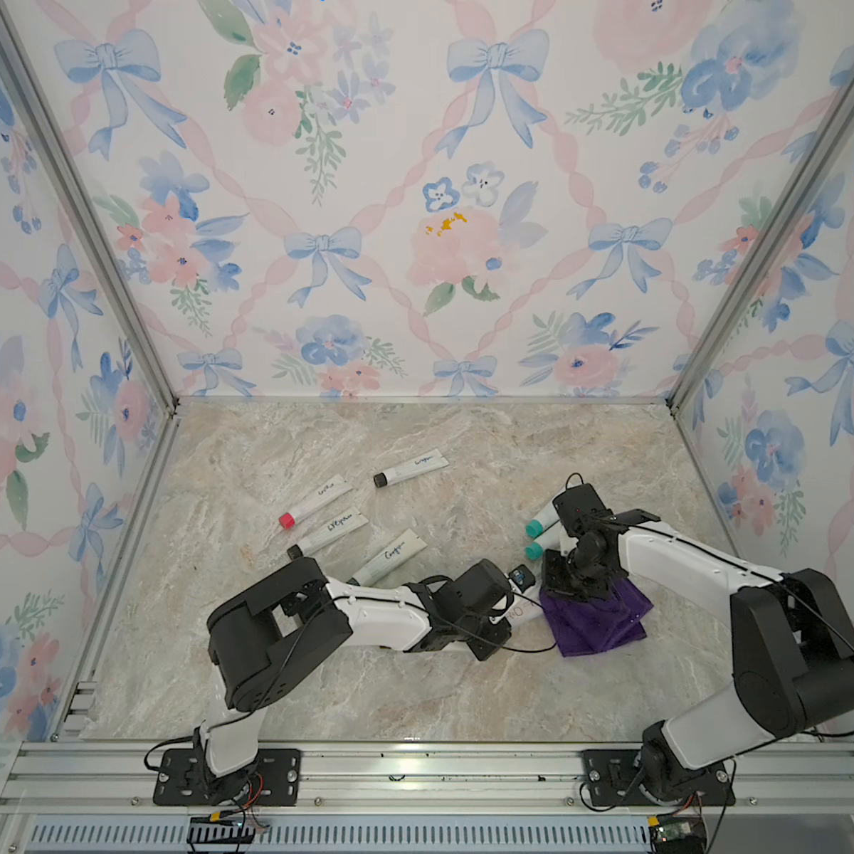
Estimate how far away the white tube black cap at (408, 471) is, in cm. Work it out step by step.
True span ≈ 16.5 cm
Opposite edges: (372, 484), (444, 458)
Span in the image = sqrt((444 - 372)^2 + (484 - 458)^2) = 77 px
Focal length ≈ 530 px
Depth = focal length * true span / span in the image = 530 * 16.5 / 77 = 113.6 cm
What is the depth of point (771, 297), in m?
0.967
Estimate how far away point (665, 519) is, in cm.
104.1
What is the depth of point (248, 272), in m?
1.023
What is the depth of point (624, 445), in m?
1.156
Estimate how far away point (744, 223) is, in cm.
94.3
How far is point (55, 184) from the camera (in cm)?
84.9
